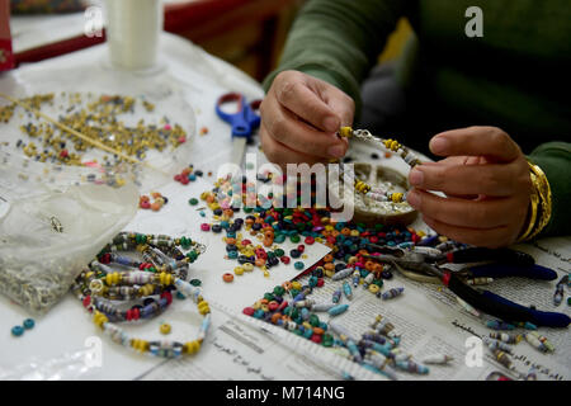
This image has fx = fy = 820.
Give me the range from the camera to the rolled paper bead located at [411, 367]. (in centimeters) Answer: I'd say 49.7 cm.
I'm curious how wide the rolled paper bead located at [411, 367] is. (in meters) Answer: Looks like 0.006 m.
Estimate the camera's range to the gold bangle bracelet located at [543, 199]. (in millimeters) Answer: It's about 576 mm away.
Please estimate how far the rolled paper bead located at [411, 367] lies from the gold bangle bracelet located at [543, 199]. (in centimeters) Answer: They're about 16.6 cm apart.
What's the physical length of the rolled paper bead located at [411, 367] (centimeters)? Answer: That's around 2.1 cm.
